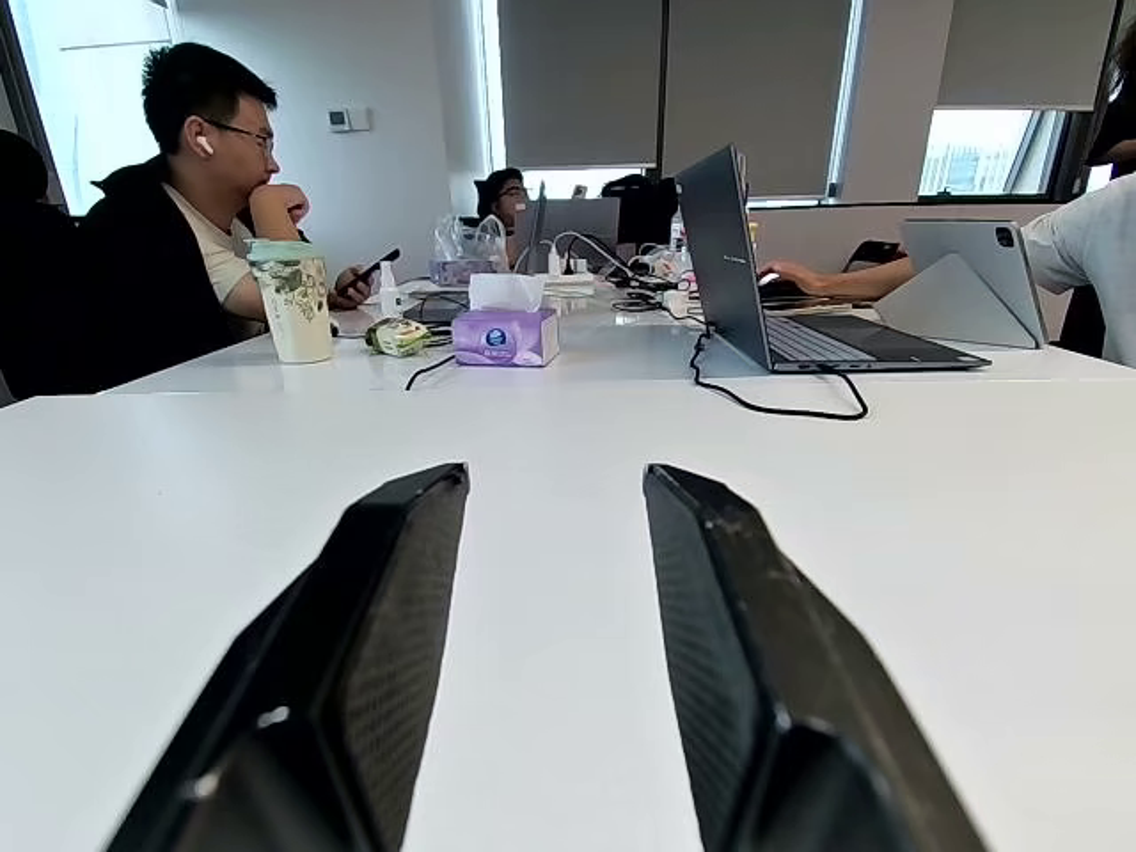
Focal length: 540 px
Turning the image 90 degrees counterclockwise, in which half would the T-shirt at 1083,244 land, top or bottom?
Top
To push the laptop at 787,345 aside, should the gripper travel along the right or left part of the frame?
Right
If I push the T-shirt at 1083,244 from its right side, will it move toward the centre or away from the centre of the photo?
Toward the centre
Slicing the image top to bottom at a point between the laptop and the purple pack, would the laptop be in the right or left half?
Right
